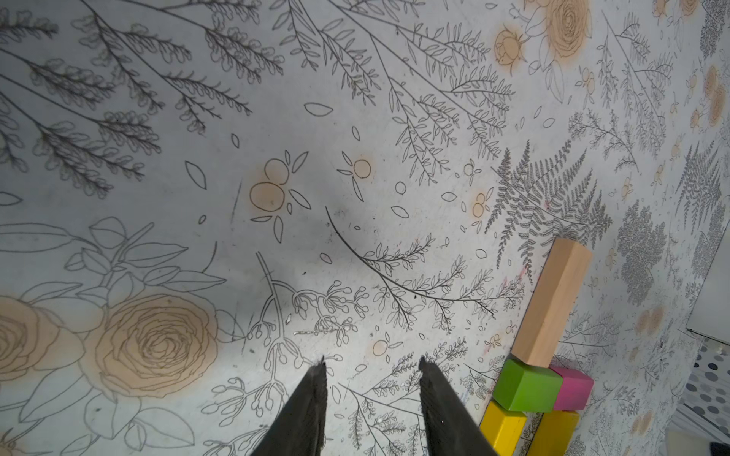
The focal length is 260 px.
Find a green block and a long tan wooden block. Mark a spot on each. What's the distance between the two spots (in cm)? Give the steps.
Green block: pixel (528, 385), depth ≈ 18.5 cm
Long tan wooden block: pixel (568, 258), depth ≈ 17.8 cm
Difference in the image plane ≈ 8.9 cm
Depth difference = 18.5 − 17.8 = 0.7 cm
Total distance = √(difference in the image plane² + depth difference²) = √(8.9² + 0.7²) = 8.9 cm
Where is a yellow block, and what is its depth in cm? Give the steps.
Position in the image: (503, 423)
Opposite edges: (481, 422), (519, 437)
Apparent span = √((519 − 481)² + (437 − 422)²) = 41 px
Physical span ≈ 2.9 cm
Depth = focal length × physical span ÷ apparent span = 260 × 2.9 ÷ 41 = 18.4 cm
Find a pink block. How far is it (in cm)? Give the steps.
Position in the image: (574, 395)
Opposite edges: (571, 369), (571, 410)
Apparent span = 410 − 369 = 41 px
Physical span ≈ 3.5 cm
Depth = focal length × physical span ÷ apparent span = 260 × 3.5 ÷ 41 = 22.2 cm
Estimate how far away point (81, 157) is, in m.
0.08
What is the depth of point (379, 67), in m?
0.11
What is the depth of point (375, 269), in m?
0.13
